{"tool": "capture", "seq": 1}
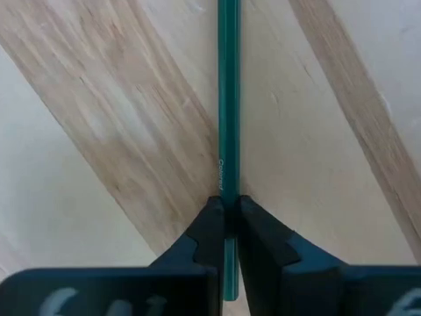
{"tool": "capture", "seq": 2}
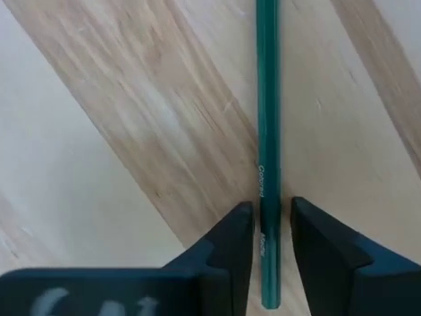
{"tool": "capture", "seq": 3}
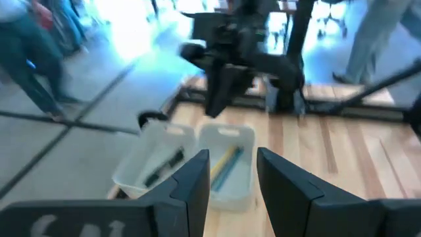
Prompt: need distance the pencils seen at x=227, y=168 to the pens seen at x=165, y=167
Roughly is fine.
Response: 6 inches.

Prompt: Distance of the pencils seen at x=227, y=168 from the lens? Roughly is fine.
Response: 22 inches.

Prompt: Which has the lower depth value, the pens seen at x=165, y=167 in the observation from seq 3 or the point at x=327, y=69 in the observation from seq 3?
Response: The pens seen at x=165, y=167 in the observation from seq 3.

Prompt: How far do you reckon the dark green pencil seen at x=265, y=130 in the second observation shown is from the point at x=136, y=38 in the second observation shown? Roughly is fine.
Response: 2 inches.

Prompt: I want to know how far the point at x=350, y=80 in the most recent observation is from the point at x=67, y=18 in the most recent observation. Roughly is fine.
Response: 147 inches.

